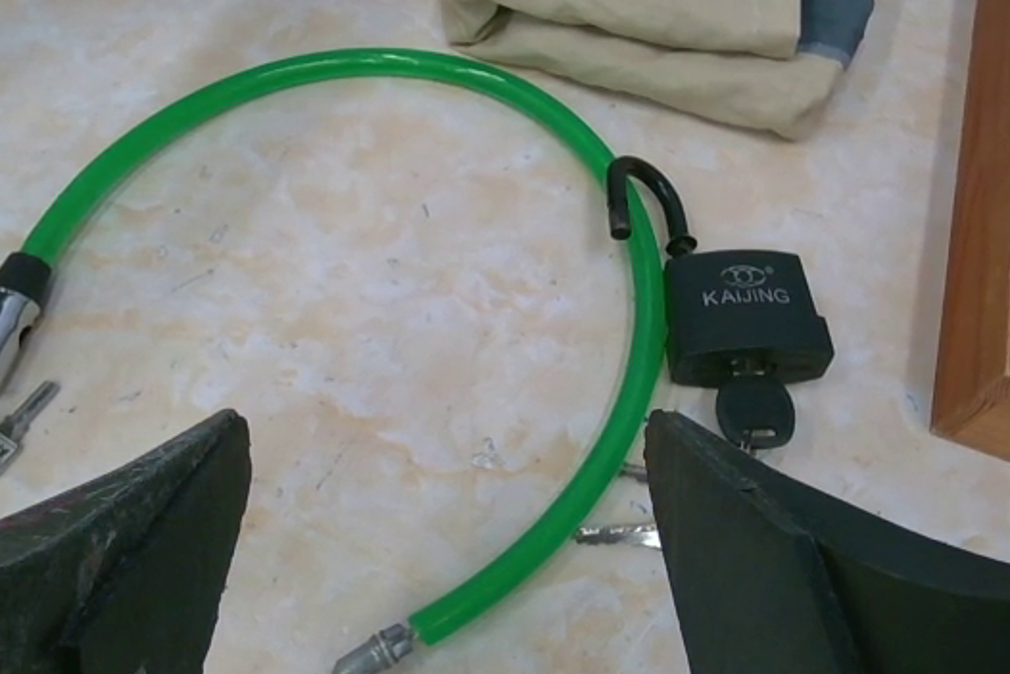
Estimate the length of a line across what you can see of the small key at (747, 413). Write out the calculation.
True size ~ 2.7 cm
Edge pixels: (717, 413), (793, 413)
Size in pixels = 793 - 717 = 76 px
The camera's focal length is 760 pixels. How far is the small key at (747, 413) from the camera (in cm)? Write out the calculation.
Depth = focal length * true size / size in pixels = 760 * 2.7 / 76 = 27.0 cm
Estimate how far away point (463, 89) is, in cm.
37.6
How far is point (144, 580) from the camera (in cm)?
9.8
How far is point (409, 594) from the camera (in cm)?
25.2
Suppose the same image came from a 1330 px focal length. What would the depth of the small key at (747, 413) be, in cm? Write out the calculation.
Depth = focal length * true size / size in pixels = 1330 * 2.7 / 76 = 47.3 cm
